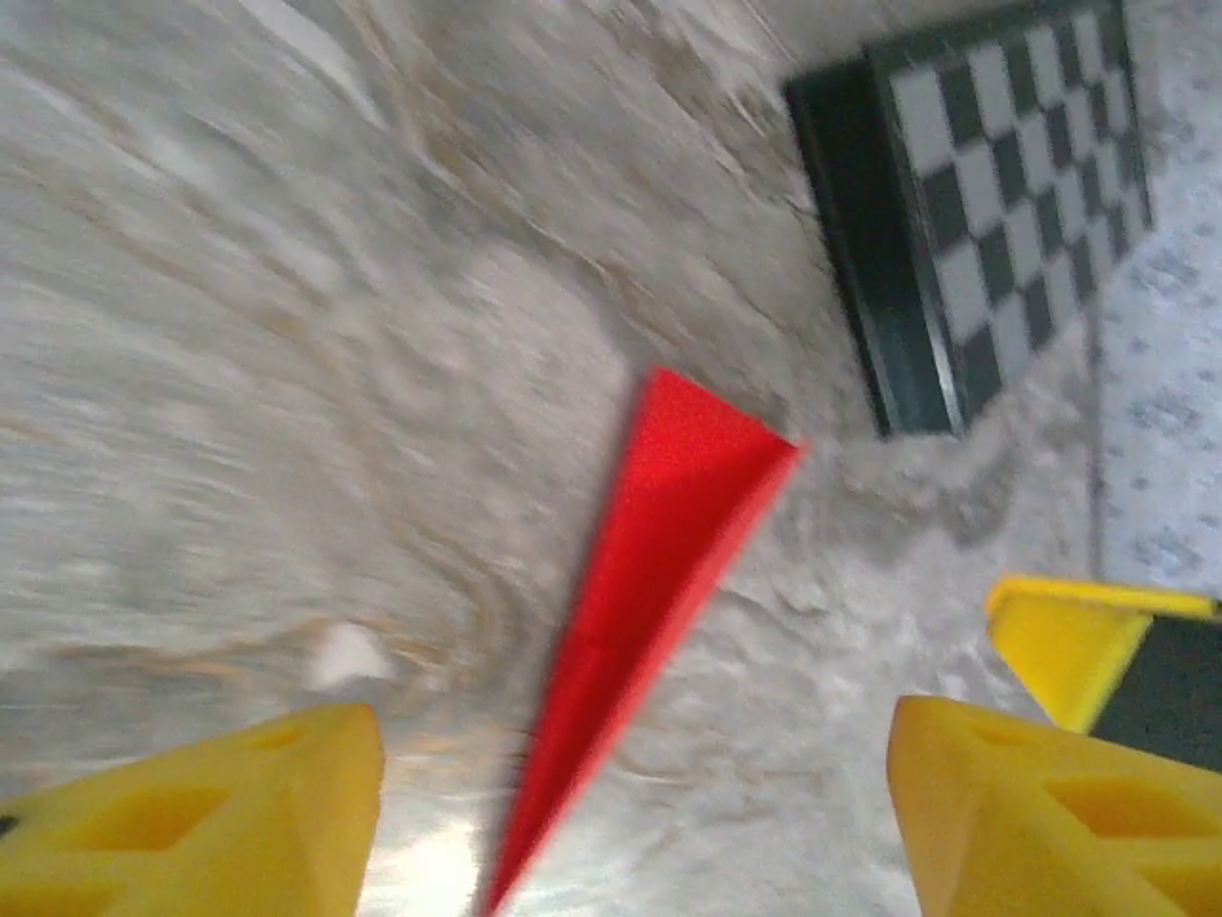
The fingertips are 135 mm off the counter.
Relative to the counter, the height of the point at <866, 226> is 21 mm.
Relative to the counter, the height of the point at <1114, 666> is 148 mm.
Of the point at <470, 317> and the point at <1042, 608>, the point at <1042, 608> is higher.
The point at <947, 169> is 41 mm above the counter.
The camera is 204 mm above the counter.
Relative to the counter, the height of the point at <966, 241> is 41 mm.
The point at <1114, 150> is 42 mm above the counter.
